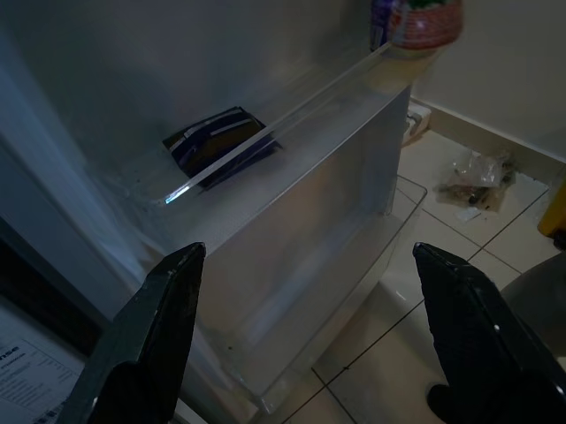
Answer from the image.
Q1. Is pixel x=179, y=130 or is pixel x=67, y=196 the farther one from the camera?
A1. pixel x=179, y=130

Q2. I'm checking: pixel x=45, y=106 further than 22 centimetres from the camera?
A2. no

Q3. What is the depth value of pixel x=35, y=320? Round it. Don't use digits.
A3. twenty-five centimetres

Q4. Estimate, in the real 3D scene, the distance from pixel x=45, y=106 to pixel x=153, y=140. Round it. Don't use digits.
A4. nine centimetres

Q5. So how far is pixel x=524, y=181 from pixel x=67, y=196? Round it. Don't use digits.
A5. one hundred nine centimetres

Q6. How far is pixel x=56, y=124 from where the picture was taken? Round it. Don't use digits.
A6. sixteen centimetres

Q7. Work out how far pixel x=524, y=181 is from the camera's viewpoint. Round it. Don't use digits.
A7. ninety-seven centimetres

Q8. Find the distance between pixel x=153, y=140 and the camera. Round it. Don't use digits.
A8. twenty-four centimetres

